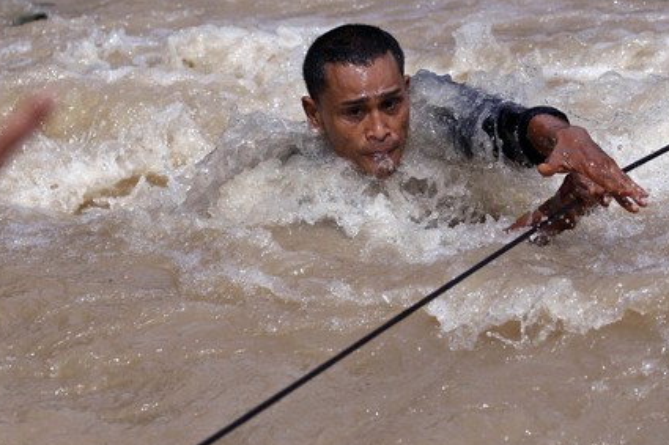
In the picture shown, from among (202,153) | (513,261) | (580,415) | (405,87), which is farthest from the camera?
(202,153)

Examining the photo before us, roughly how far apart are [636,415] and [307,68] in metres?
2.02

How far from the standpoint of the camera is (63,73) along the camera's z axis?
20.9 ft

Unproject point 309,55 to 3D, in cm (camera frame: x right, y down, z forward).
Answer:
(-8, -54, 468)

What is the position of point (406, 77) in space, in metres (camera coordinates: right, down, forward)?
(0.23, -0.47, 4.68)

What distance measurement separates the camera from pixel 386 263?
163 inches

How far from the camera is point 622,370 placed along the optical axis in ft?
10.5

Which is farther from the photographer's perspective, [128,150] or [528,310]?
[128,150]

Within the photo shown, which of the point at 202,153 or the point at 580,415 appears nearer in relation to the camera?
the point at 580,415

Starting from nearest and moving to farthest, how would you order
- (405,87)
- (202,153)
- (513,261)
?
(513,261) < (405,87) < (202,153)

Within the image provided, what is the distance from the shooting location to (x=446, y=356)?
3430 mm

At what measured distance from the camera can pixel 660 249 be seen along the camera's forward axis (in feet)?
12.5

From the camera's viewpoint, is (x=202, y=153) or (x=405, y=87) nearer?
(x=405, y=87)

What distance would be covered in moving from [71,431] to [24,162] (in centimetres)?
249

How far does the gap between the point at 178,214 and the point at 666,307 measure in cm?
186

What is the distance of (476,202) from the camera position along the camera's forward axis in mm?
4642

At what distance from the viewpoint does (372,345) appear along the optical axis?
3.56 metres

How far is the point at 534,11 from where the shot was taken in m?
6.62

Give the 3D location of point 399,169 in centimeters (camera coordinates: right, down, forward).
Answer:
(21, -17, 465)

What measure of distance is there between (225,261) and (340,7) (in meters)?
3.08

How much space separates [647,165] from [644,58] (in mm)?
1195

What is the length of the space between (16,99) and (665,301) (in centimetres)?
357

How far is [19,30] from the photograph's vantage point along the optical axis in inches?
282
